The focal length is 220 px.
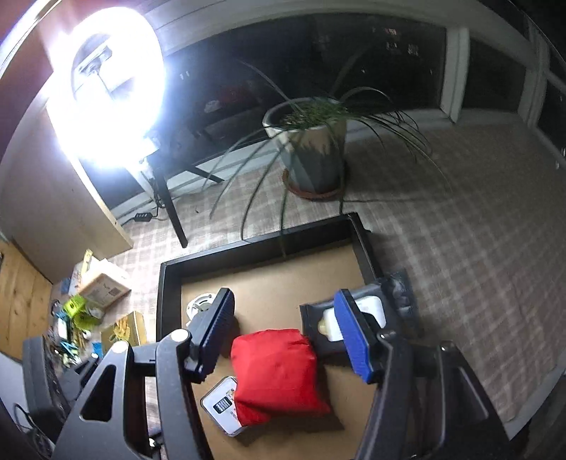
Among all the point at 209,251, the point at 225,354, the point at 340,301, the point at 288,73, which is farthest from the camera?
the point at 288,73

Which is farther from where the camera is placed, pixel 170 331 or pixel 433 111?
pixel 433 111

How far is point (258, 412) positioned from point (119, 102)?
1.543ft

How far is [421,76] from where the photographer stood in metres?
0.359

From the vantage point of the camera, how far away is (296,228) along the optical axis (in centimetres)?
30.1

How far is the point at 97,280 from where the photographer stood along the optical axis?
29.6cm

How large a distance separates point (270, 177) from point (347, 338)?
1.280ft

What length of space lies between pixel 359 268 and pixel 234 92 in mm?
403

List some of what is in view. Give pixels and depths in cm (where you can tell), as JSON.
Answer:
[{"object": "black packet", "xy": [368, 311]}, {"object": "red pouch", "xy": [279, 375], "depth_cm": 20.2}]

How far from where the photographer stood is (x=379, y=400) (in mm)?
43

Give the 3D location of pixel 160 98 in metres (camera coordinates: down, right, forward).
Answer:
(-0.190, -0.167, 0.221)

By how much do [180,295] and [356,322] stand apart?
32.5 centimetres

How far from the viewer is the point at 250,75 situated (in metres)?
0.343

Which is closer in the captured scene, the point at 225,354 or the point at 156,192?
the point at 225,354

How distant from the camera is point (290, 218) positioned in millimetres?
367

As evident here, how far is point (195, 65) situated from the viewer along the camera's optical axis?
0.292 meters

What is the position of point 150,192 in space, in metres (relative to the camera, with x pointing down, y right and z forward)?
(-0.107, -0.323, 0.455)

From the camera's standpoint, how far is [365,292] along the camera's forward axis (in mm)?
226
